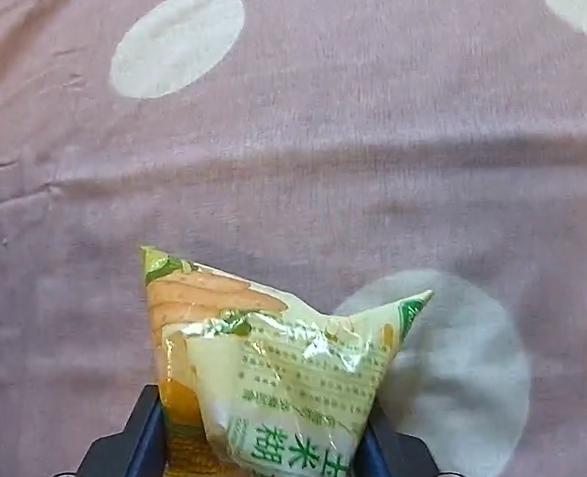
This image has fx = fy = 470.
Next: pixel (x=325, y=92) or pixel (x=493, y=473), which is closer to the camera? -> pixel (x=493, y=473)
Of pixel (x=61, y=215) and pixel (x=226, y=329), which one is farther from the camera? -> pixel (x=61, y=215)
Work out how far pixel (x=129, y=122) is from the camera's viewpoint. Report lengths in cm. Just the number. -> 19.2
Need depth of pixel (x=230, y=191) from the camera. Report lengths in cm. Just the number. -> 16.5
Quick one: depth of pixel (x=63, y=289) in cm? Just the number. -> 16.6
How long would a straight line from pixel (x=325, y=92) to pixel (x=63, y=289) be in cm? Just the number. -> 12.6
